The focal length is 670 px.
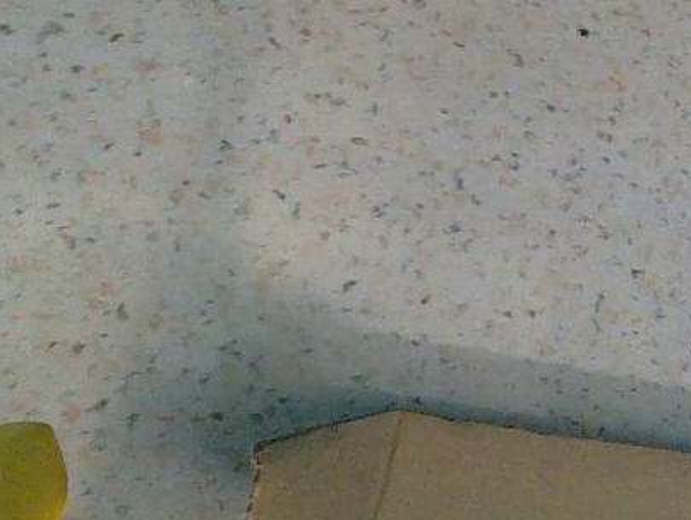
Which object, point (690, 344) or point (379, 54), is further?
point (690, 344)

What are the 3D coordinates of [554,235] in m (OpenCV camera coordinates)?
(0.066, -0.008, 0.209)

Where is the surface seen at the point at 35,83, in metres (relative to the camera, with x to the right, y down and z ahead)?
(-0.074, -0.042, 0.160)

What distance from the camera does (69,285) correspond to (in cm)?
16.2

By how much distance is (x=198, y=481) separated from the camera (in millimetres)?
170

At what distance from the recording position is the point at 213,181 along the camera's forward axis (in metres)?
0.173

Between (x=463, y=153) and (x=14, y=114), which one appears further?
(x=463, y=153)

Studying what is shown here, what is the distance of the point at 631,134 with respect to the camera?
22.0 centimetres

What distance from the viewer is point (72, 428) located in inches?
6.35

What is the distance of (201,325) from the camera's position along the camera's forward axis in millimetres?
172

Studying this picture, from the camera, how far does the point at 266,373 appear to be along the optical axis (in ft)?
0.580

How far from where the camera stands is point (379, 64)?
0.190 meters

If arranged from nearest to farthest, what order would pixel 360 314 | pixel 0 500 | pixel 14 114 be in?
pixel 0 500 → pixel 14 114 → pixel 360 314

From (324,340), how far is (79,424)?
0.063 meters

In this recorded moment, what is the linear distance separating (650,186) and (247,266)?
0.141 m

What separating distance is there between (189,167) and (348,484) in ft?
0.300

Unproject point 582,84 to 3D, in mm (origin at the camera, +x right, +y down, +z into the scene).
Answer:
(78, -58, 214)

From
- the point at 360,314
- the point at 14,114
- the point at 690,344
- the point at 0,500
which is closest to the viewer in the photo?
the point at 0,500

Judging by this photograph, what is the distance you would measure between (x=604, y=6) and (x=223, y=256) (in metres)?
0.154

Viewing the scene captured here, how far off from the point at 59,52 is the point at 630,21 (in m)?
0.182

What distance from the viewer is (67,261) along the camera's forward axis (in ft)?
0.530

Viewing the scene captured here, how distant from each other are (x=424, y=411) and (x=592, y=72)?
0.124m
